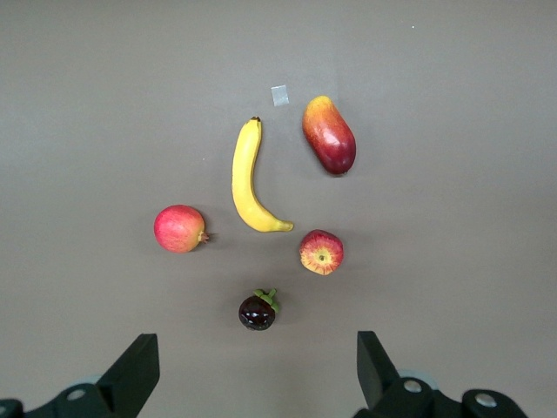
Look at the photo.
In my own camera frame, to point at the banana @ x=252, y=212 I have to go up.
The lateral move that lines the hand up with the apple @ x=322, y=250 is 7.2 cm right.
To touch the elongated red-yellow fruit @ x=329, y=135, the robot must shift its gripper 8.0 cm right, 14.5 cm up and 34.0 cm forward.
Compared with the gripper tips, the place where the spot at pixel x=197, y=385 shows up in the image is lower.
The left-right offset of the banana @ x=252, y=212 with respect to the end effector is 3.5 cm left.
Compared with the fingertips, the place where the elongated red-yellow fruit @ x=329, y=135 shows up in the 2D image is higher.
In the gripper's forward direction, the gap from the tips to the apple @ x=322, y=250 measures 35.0 cm.
